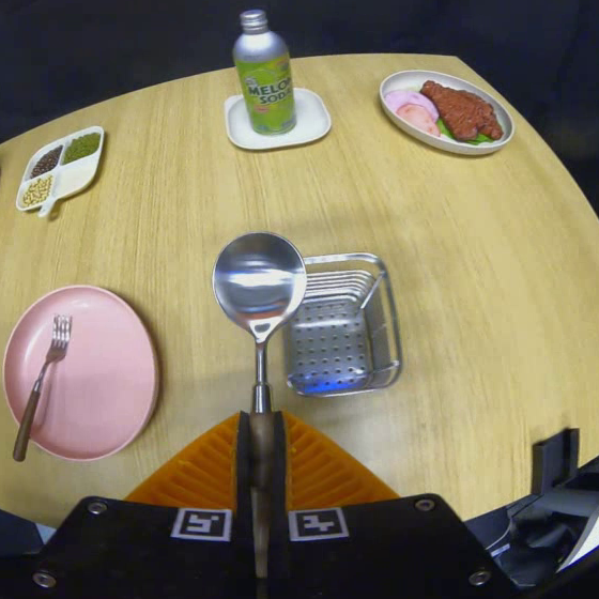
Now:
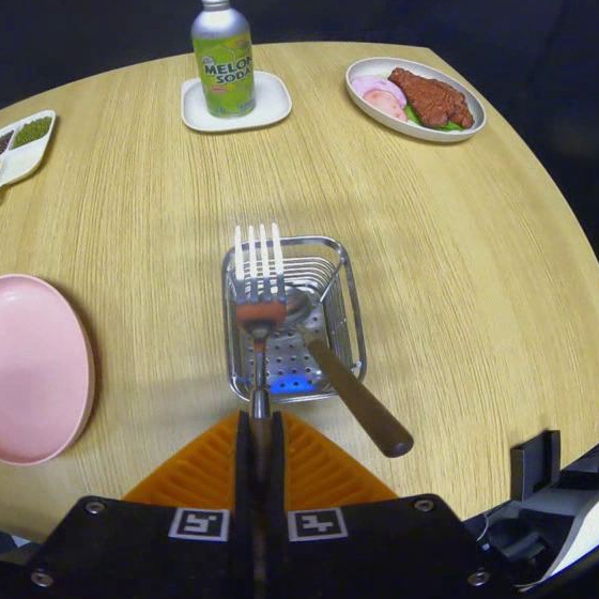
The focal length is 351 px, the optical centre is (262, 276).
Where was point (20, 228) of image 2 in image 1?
[78, 240]
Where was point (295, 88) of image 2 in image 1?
[332, 104]
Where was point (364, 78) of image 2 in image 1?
[397, 93]
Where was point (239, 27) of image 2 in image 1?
[278, 49]
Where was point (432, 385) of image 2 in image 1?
[462, 384]
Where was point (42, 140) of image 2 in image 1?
[93, 156]
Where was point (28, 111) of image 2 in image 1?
[74, 126]
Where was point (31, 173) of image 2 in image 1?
[85, 188]
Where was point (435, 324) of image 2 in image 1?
[466, 328]
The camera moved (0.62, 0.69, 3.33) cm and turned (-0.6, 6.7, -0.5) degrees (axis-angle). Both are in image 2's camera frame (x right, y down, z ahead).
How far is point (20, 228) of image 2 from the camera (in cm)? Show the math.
Match in image 1: (78, 240)
Lens distortion: too large to triangulate
Depth ≈ 35.3 cm
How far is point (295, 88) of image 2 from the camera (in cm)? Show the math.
Match in image 1: (332, 104)
Lens distortion: too large to triangulate
Depth ≈ 42.7 cm
